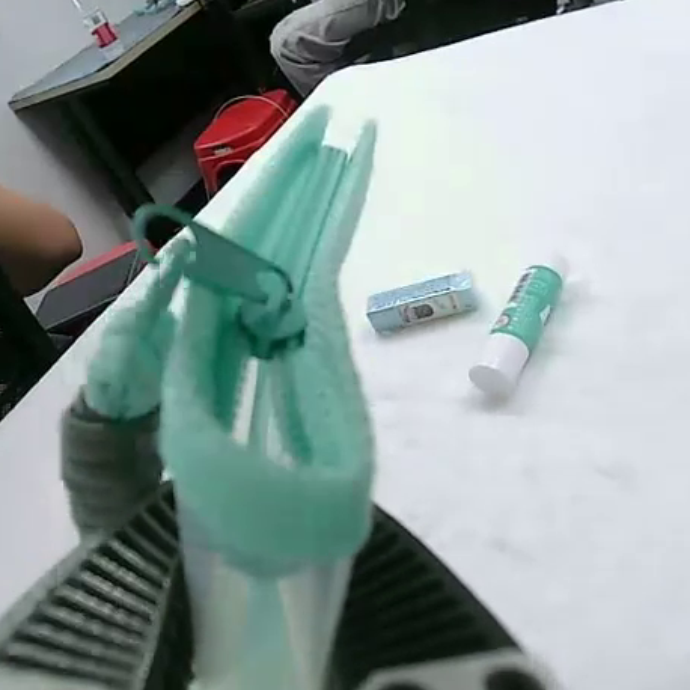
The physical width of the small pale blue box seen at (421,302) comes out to 21 millimetres.
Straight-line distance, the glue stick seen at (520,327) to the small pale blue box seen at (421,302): 59 millimetres.
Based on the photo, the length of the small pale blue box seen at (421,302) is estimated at 56 millimetres.
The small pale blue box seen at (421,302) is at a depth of 344 millimetres.
